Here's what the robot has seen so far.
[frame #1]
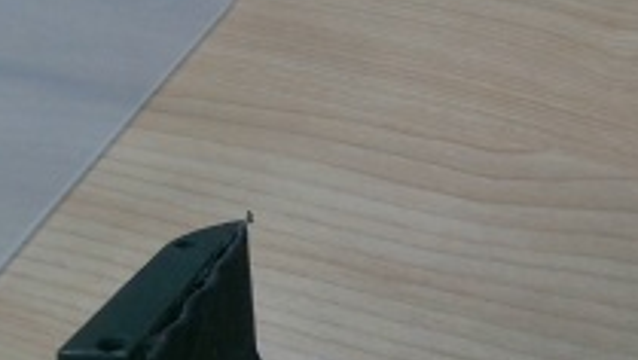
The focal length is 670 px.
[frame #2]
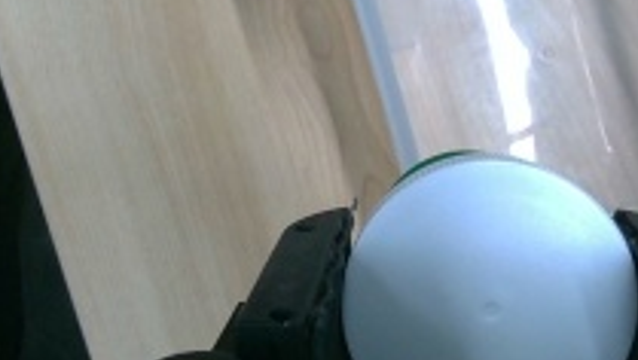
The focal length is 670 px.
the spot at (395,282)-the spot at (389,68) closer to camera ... The spot at (395,282)
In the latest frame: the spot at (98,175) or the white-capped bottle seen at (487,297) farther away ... The spot at (98,175)
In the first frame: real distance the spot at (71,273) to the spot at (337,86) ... 3.6 in
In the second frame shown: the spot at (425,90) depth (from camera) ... 11.0 in
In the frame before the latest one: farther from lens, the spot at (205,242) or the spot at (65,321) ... The spot at (65,321)
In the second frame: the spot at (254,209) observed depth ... 11.3 in
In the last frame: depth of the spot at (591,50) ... 10.7 in
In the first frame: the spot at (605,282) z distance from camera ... 5.9 in
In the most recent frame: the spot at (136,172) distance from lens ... 11.6 in
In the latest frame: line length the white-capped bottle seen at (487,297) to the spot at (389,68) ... 8.2 in
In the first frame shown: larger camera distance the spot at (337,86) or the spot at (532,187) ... The spot at (337,86)
